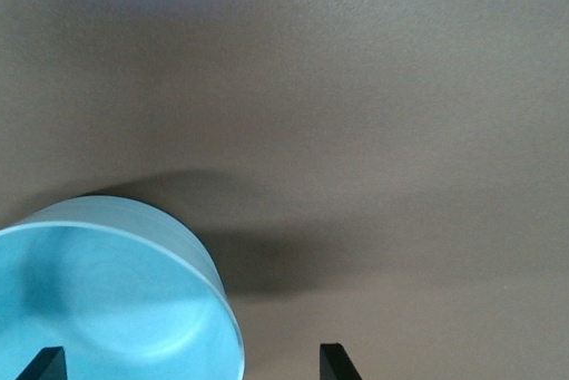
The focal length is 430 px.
Prompt: on the wrist cam picture how far up or down is the blue bowl @ (86, 358) from where the fingers aim
Response: Jog 2.7 centimetres down.

Prompt: What's the depth to the blue bowl @ (86, 358)?
Response: The blue bowl @ (86, 358) sits about 21.4 centimetres away.

Prompt: How far to the side of the end effector does the blue bowl @ (86, 358) lie?
Response: Just about 5.7 centimetres to the left.

